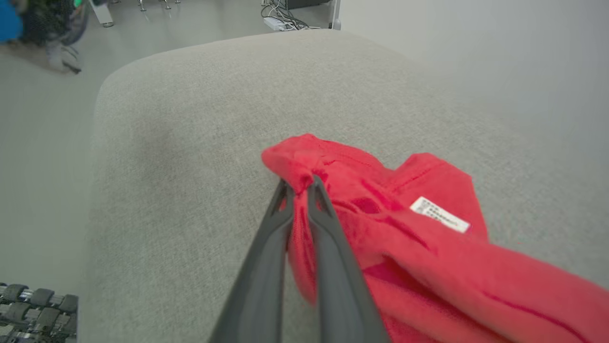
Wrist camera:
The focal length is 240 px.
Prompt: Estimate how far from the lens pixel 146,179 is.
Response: 19.4cm

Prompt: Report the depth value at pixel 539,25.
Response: 41.6cm

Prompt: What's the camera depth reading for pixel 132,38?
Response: 175.8cm

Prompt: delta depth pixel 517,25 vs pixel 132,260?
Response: 29.7cm

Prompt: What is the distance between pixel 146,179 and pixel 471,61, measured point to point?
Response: 70.0cm

